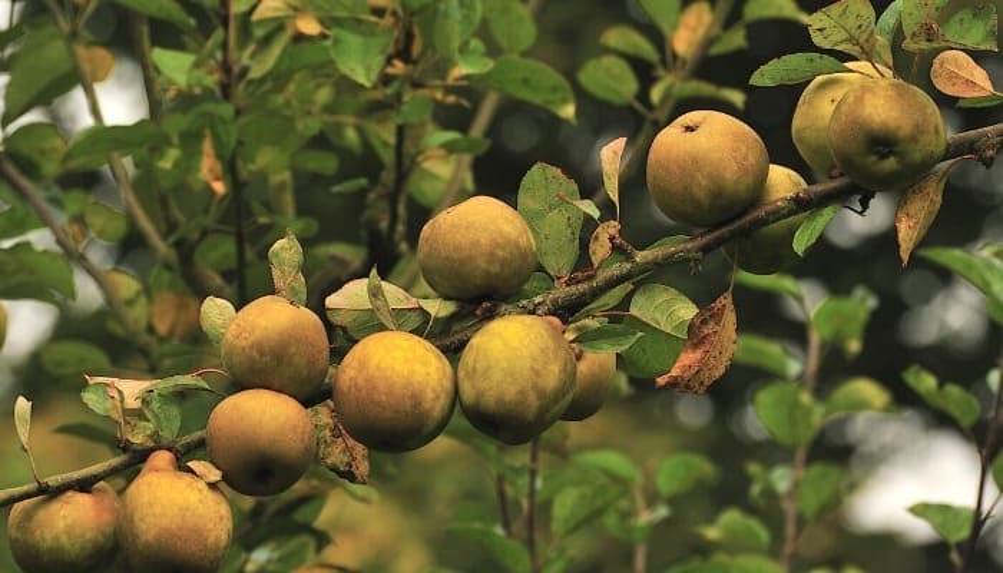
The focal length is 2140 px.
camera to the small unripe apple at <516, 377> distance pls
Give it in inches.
roughly 38.5 inches
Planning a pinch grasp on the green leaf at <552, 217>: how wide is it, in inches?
roughly 1.1 inches
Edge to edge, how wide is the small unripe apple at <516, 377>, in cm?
roughly 5.9 centimeters
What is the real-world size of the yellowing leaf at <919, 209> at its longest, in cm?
roughly 5.4 centimeters
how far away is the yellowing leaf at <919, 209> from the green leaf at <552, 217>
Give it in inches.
roughly 7.0 inches
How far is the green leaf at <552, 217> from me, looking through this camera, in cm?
roughly 106.0 centimeters
